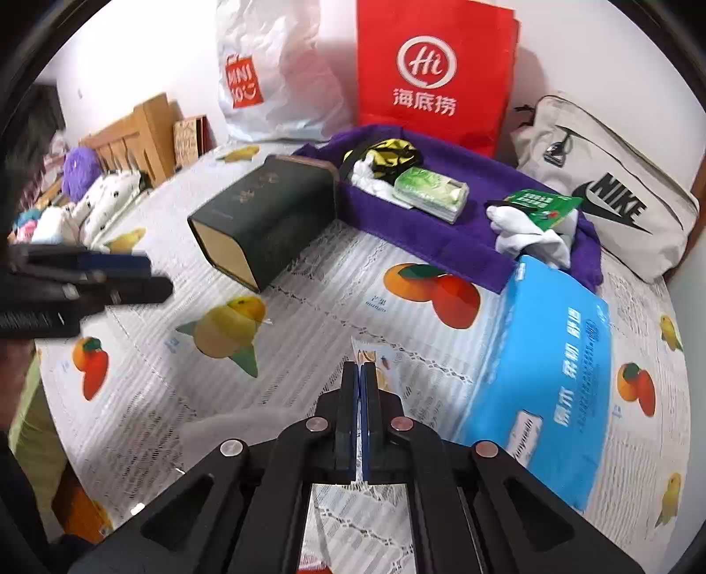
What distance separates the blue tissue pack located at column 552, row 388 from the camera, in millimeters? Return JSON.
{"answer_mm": 107}
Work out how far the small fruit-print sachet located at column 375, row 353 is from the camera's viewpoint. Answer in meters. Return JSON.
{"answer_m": 0.186}
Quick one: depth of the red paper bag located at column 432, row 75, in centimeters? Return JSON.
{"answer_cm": 27.0}
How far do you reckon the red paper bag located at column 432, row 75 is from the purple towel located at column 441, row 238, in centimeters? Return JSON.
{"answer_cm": 26.8}
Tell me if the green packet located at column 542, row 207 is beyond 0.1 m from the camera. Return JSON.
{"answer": true}
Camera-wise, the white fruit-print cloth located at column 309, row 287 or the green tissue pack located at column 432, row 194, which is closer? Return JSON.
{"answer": "white fruit-print cloth"}
